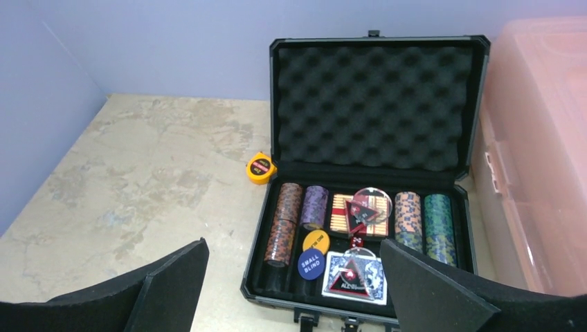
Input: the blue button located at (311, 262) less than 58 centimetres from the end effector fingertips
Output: Yes.
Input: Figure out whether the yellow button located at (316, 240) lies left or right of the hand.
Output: right
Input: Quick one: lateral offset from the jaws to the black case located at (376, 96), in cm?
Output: 13.0 to the right
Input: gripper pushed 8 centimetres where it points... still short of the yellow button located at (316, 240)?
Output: Yes.
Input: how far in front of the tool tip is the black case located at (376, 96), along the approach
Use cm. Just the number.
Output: 34.7
